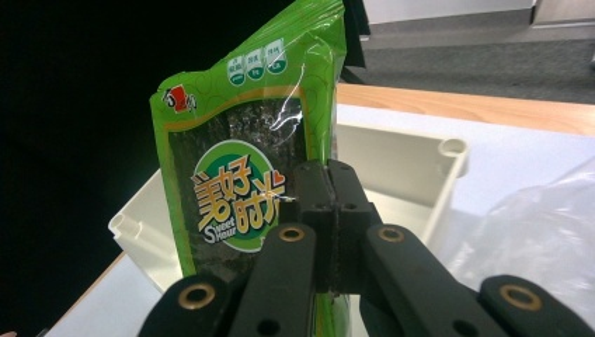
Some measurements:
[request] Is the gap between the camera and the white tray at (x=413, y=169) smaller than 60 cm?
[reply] Yes
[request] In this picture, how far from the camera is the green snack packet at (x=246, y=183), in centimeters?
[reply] 13.0 cm
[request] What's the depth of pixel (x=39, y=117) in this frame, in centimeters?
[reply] 85.1 cm
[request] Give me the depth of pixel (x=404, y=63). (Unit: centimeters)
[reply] 148.5 cm
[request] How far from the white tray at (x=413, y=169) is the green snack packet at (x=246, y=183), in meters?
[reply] 0.175 m
